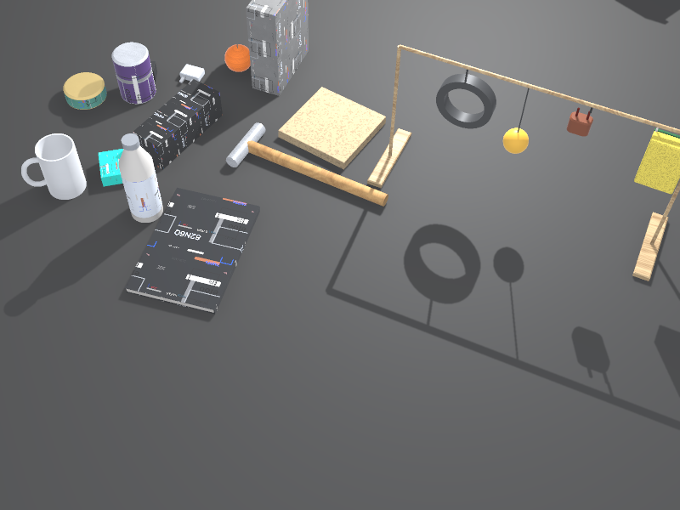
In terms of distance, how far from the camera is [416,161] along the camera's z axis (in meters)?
1.79

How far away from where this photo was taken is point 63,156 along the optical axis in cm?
172.0

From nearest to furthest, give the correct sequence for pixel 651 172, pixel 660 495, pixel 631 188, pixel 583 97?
pixel 660 495
pixel 651 172
pixel 631 188
pixel 583 97

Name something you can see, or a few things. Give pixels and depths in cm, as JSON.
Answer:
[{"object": "box", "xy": [179, 122], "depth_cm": 175.5}, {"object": "mug", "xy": [59, 172], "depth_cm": 165.5}]

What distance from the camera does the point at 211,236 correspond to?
1650 mm

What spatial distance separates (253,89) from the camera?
6.275 ft

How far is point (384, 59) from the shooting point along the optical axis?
6.493ft

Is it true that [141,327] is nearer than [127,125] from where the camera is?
Yes

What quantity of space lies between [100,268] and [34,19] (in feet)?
2.47

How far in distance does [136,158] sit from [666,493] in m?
1.03

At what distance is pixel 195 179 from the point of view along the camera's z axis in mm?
1753

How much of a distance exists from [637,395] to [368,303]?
0.48 m

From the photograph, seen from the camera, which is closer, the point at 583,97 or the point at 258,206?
the point at 258,206

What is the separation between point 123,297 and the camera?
158.2cm

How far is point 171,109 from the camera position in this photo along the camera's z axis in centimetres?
177.8

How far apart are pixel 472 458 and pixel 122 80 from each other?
40.69 inches

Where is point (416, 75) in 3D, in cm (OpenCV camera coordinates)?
(16.8, -39.3, 194.8)

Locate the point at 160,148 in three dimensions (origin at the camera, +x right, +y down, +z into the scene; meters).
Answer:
(-0.348, -0.206, 1.723)
